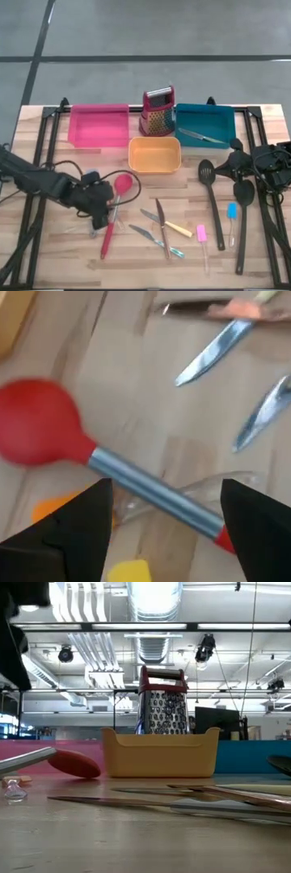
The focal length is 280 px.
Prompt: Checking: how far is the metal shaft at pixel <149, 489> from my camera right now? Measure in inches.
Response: 7.6 inches

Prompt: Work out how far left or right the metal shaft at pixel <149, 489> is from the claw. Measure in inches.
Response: Left by 0.2 inches

